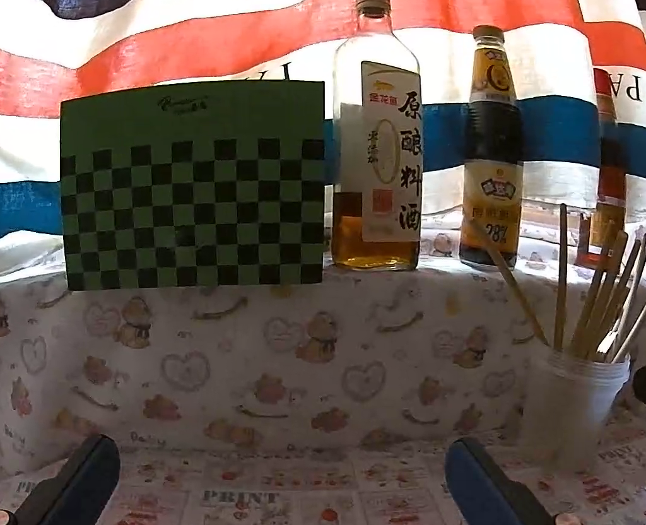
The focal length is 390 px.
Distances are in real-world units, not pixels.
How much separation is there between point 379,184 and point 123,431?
0.27 meters

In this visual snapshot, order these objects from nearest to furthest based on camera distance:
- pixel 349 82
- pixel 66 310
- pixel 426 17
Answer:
1. pixel 66 310
2. pixel 349 82
3. pixel 426 17

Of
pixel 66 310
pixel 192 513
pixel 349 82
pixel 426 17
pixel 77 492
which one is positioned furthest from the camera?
pixel 426 17

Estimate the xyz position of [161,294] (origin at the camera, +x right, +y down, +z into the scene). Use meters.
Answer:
(-0.109, 0.020, 0.248)

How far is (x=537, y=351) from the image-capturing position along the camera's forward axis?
0.27 m

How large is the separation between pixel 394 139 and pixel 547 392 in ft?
0.74

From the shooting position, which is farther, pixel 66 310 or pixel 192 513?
pixel 66 310

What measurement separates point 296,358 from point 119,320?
13.0 cm

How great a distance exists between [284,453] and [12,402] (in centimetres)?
24.0

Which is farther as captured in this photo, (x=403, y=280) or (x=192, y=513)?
(x=403, y=280)

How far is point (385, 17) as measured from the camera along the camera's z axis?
11.09 inches

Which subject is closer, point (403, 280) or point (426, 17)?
point (403, 280)

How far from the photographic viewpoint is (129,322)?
0.804 ft

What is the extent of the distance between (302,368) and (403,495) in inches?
4.72

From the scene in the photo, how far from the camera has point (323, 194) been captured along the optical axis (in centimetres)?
24.1

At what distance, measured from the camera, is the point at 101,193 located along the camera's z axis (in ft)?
0.70

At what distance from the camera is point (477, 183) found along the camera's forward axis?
33.7 centimetres

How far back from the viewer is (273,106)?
0.23 m

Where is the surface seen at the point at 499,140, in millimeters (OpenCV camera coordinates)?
(165, -118, 324)

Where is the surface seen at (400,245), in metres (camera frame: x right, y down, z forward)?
(0.060, -0.014, 0.300)

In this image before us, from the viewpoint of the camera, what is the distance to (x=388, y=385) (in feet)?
0.95

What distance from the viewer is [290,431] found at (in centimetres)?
27.8

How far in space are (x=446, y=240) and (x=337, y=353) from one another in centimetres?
18.7
